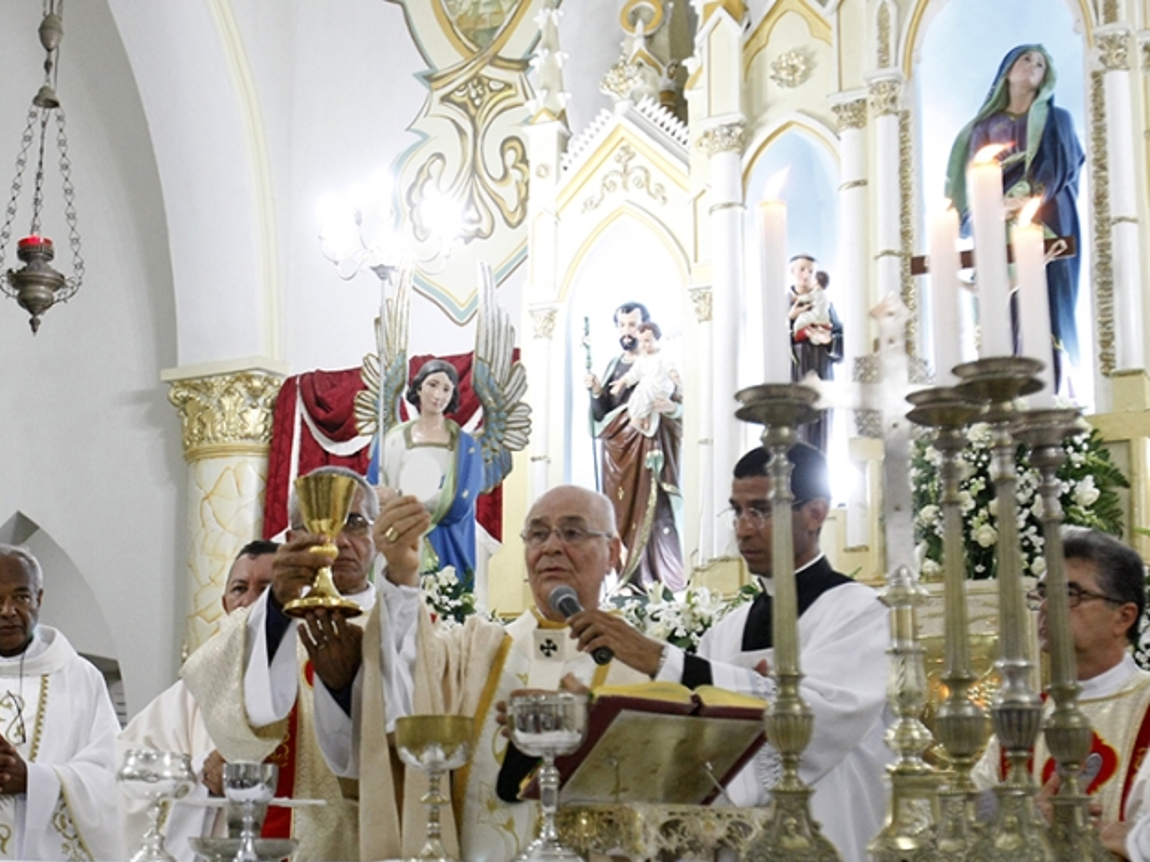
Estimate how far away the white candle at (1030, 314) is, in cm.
262.5
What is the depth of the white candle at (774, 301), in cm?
249.4
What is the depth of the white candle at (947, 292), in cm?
255.5
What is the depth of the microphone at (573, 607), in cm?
303.5
